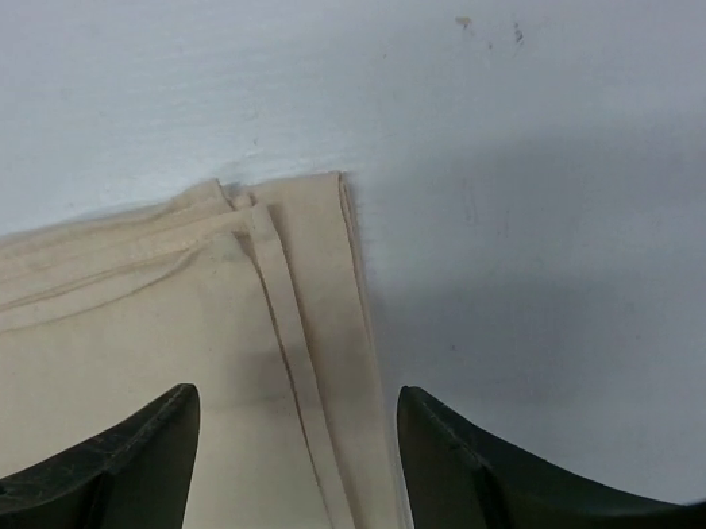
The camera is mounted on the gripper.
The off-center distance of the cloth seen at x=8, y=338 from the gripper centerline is 10.8 cm to the left.
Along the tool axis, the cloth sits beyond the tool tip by 4.4 cm.
